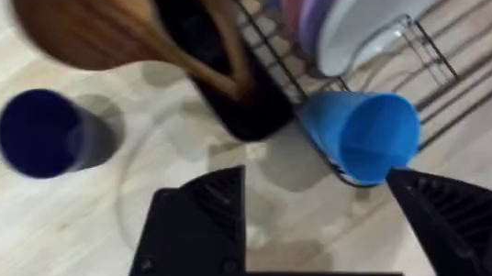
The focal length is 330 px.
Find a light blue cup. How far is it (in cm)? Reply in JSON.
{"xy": [361, 125], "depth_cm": 34.5}
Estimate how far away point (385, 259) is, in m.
0.385
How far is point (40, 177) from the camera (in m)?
0.279
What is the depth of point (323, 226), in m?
0.383
